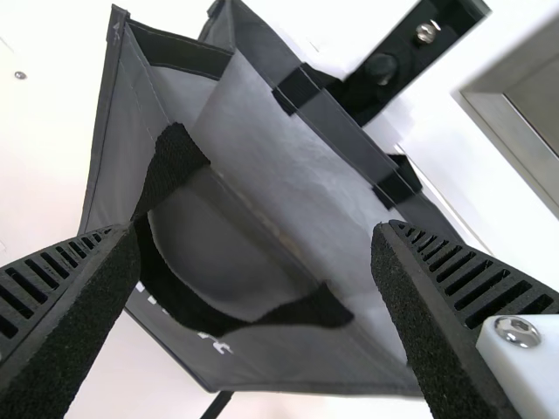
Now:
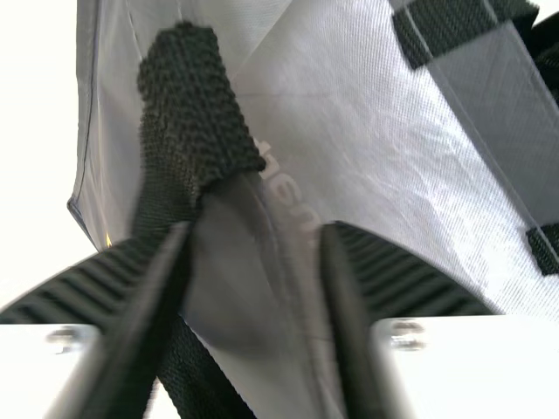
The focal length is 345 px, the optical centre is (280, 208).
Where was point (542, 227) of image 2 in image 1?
[377, 184]
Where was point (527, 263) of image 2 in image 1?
[381, 208]
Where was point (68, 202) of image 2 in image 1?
hidden
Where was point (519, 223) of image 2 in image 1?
[368, 185]
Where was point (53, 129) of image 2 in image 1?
[49, 198]
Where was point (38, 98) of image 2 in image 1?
[33, 176]
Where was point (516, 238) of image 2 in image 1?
[371, 195]
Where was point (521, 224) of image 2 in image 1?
[369, 185]
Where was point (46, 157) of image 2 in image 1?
[47, 221]
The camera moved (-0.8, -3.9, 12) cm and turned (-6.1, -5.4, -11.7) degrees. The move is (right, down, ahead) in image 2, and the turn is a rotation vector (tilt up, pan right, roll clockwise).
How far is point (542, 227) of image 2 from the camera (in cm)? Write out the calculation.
In image 1: (377, 184)
Lens distortion: small
Without the rotation = (377, 184) rotated by (6.1, 5.4, 11.7) degrees = (421, 170)
Parallax in x = 421 − 542 = -121 px
Pixels from centre = 421 − 280 = 141 px
Depth = (focal length × move right − pixels from centre × move ahead) / parallax = (345 × (-0.8) − 141 × 12) / (-121) = (-276 − 1692) / (-121) = -1968 / (-121) = 16.3 cm
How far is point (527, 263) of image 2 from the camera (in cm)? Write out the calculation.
In image 1: (381, 208)
Lens distortion: small
Without the rotation = (381, 208) rotated by (6.1, 5.4, 11.7) degrees = (419, 195)
Parallax in x = 419 − 527 = -108 px
Pixels from centre = 419 − 280 = 139 px
Depth = (focal length × move right − pixels from centre × move ahead) / parallax = (345 × (-0.8) − 139 × 12) / (-108) = (-276 − 1668) / (-108) = -1944 / (-108) = 18.0 cm
